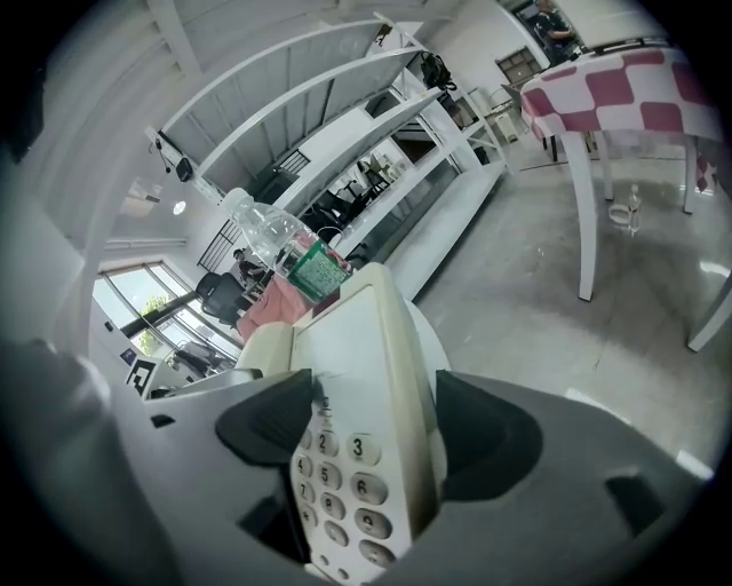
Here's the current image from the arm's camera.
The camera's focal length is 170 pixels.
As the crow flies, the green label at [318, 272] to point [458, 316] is 929 mm.
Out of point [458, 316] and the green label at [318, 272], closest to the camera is the green label at [318, 272].
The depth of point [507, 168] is 1197 mm.
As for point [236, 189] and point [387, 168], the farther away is point [387, 168].
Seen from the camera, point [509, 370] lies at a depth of 544 mm.
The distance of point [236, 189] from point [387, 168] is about 4360 mm.
